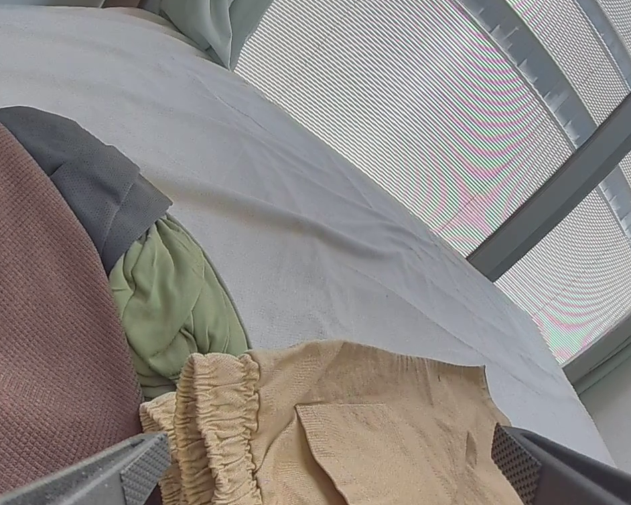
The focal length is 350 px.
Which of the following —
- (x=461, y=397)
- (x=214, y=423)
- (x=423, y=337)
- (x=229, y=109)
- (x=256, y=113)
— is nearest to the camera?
(x=214, y=423)

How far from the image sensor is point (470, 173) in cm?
124.8

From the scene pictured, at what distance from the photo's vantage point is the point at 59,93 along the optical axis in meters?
0.30

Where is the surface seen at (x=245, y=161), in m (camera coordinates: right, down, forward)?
(-0.105, -0.137, 0.507)

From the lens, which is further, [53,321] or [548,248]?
[548,248]

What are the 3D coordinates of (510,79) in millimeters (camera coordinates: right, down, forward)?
(688, -620, 1054)

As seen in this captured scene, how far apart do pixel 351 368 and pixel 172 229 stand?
171mm

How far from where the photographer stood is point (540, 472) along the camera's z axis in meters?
0.06

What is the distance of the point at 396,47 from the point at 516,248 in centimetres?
91.4

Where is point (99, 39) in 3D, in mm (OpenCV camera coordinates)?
(-357, -352, 464)

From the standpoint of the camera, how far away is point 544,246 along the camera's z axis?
1334mm

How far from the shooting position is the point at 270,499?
0.443 ft

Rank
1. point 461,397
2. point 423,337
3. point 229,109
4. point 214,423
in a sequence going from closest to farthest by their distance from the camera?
point 214,423 → point 461,397 → point 423,337 → point 229,109

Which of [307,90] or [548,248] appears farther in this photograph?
[548,248]

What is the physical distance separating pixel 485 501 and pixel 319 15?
1.19m

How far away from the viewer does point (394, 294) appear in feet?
1.70

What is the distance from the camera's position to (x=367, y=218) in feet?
2.37

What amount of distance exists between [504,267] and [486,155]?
0.49 m

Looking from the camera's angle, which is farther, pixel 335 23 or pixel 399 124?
pixel 399 124

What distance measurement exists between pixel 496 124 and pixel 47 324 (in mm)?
1377

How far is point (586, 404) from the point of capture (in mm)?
1555

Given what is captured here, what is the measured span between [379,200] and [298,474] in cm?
85.1

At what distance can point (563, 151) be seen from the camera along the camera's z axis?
121.0 centimetres
